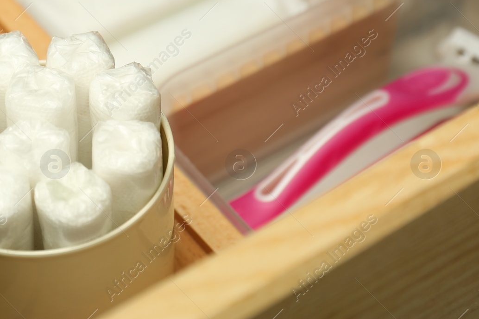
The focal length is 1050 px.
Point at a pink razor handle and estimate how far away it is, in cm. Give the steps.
Pixel: (348, 138)
Edge pixels: (239, 214), (459, 69)
Size in pixels = √((459 − 239)² + (214 − 69)²) = 263 px
True size ≈ 7.5 cm
Distance from the camera = focal length × true size / size in pixels = 1050 × 7.5 / 263 = 29.9 cm
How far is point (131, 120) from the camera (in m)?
0.201
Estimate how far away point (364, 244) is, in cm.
18.4
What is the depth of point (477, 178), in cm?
19.0
